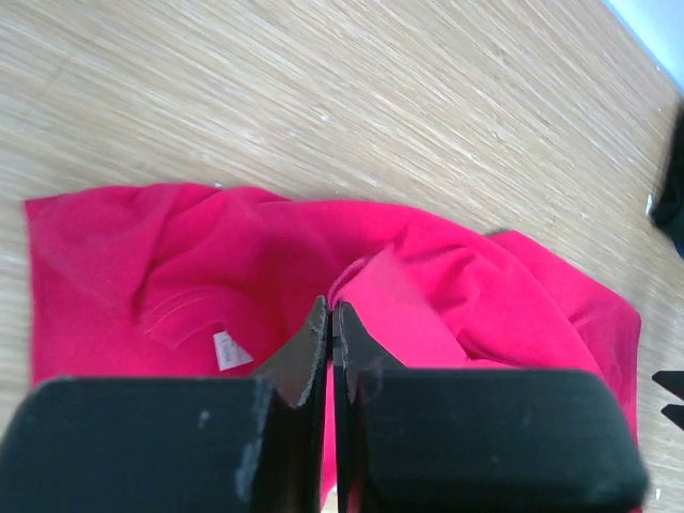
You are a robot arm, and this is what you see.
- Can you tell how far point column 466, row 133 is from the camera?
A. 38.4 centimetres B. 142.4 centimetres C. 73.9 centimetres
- A
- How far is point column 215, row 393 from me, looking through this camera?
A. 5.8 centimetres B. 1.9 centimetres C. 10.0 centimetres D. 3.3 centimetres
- D
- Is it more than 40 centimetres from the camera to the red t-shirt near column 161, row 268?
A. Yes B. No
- B
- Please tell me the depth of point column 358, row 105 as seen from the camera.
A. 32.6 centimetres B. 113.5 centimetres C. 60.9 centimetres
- A
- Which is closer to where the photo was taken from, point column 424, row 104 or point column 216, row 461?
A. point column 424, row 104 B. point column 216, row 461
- B
